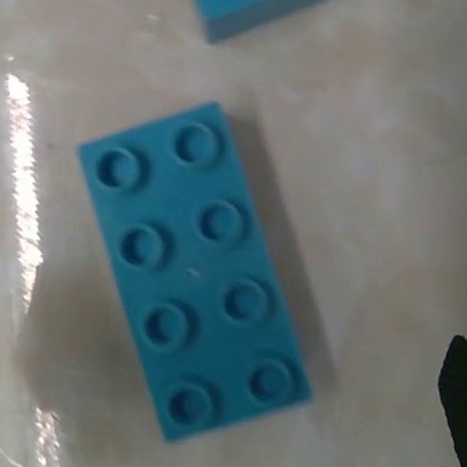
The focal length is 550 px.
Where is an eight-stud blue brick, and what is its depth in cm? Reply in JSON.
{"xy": [194, 266], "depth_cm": 11.1}
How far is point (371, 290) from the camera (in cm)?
12.7
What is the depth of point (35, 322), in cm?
13.0
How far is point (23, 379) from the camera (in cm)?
12.9
